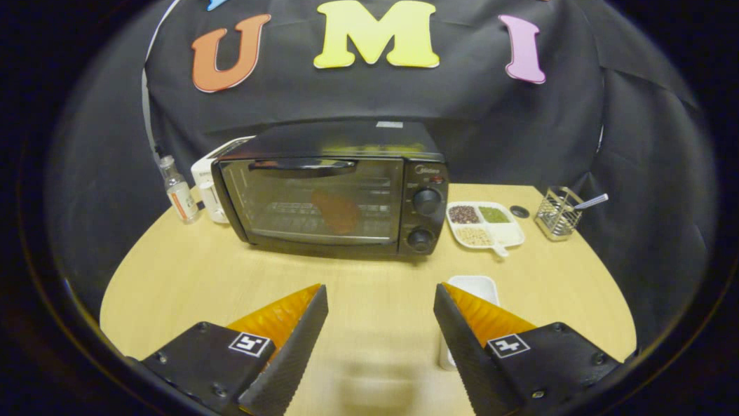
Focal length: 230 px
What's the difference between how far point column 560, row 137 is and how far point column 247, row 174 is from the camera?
269 mm
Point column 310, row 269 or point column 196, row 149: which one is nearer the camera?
point column 310, row 269
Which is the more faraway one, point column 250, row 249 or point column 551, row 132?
point column 551, row 132
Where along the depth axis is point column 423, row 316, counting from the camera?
273 mm
